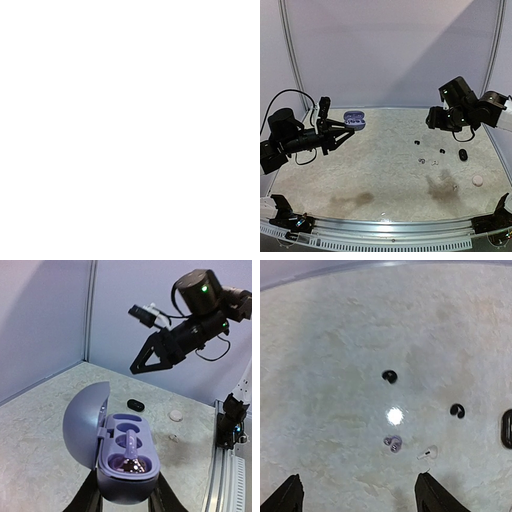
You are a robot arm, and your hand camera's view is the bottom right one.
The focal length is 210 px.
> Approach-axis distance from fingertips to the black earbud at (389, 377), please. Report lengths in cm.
26.9 centimeters.
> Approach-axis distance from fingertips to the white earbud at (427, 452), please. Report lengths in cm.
16.6 centimeters.
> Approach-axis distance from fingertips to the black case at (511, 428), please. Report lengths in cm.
13.9 centimeters.
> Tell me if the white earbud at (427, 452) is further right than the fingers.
Yep
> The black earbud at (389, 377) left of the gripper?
Nope
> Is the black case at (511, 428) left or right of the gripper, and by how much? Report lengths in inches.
Close to 9.8 inches right.
